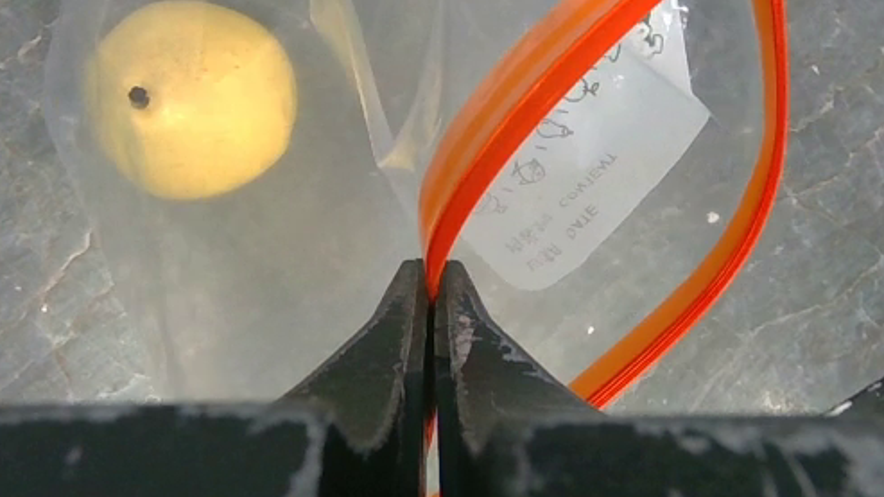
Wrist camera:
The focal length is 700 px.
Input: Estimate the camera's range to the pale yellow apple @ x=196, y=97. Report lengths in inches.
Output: 12 inches
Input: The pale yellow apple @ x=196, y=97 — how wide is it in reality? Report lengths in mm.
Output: 93 millimeters
